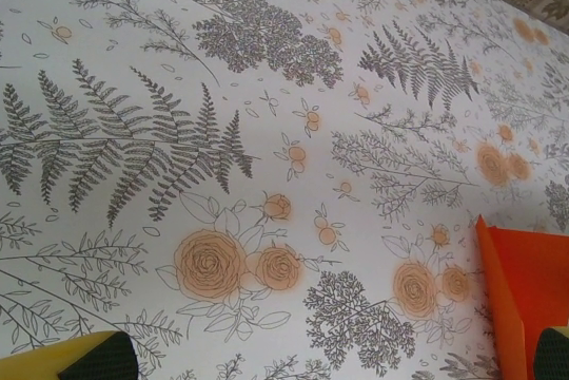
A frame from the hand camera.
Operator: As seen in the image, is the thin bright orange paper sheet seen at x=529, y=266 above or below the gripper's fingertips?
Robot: above
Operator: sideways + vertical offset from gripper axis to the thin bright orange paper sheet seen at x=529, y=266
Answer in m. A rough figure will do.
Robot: right: 0.17, down: 0.14
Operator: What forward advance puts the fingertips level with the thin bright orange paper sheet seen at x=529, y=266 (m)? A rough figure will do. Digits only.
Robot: 0.22
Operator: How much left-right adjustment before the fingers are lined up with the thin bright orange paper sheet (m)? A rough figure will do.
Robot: right: 0.17
